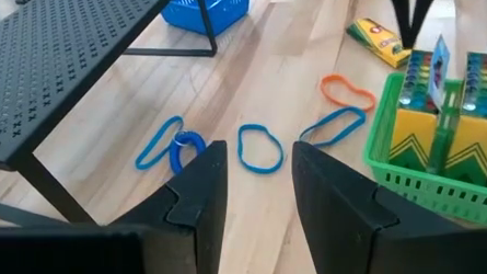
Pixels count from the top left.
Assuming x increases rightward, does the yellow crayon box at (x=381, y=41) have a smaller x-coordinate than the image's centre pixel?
no
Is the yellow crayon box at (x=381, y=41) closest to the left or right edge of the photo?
right
